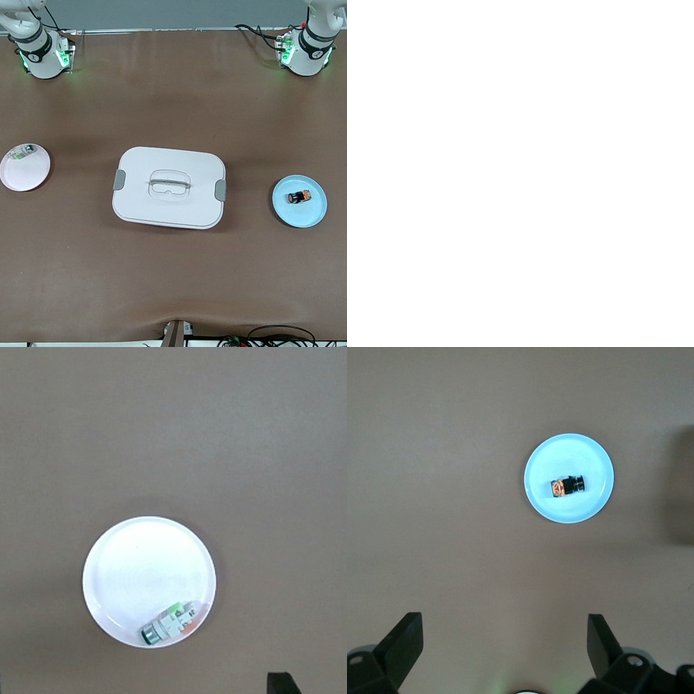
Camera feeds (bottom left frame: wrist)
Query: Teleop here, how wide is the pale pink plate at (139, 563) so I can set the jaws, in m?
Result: About 0.183m.
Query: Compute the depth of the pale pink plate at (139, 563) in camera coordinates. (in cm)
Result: About 64.2cm.
